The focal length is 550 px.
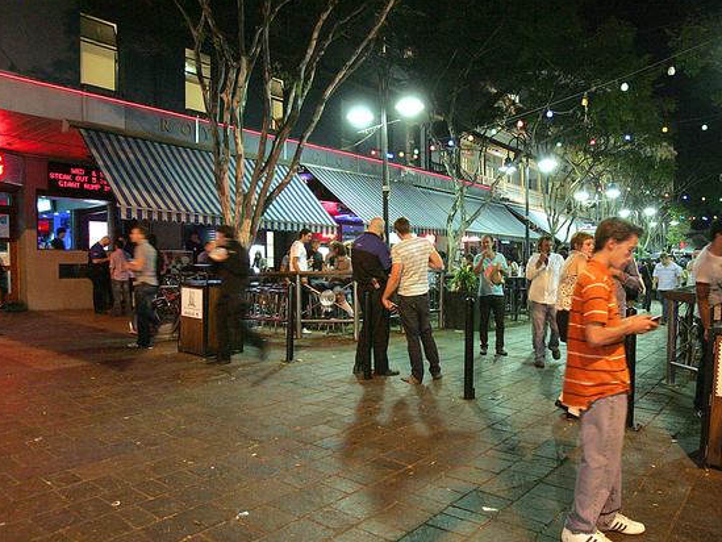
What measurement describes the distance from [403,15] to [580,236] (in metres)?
11.4

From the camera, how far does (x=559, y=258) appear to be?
8040 mm

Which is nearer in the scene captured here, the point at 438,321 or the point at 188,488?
the point at 188,488

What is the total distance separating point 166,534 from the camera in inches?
122

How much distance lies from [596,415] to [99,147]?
11.8 m

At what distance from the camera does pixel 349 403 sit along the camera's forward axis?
19.4ft

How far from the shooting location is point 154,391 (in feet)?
20.5

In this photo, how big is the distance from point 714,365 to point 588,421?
1.72 meters

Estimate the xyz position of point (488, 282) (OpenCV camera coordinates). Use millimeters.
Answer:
(2144, 191, 9317)

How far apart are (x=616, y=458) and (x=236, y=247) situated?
5625 millimetres

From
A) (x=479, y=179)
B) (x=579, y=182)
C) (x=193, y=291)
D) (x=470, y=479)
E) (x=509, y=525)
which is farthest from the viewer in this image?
(x=479, y=179)

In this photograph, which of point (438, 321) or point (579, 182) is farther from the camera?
point (579, 182)

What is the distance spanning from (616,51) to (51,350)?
18.7 m

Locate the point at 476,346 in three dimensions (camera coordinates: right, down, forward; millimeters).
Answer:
(2063, 1352, 9850)

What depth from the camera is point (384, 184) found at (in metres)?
13.7

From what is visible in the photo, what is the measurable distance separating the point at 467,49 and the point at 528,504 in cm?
1508

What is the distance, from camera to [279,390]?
6438 mm

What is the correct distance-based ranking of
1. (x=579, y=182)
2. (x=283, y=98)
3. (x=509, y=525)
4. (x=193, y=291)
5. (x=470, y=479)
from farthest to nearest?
(x=579, y=182), (x=283, y=98), (x=193, y=291), (x=470, y=479), (x=509, y=525)

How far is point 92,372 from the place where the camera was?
7084mm

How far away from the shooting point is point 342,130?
19.4 meters

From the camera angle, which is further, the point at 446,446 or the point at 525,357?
the point at 525,357

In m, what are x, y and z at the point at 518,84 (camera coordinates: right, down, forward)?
(5.05, -5.95, 17.91)

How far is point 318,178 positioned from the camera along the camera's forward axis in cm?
1705
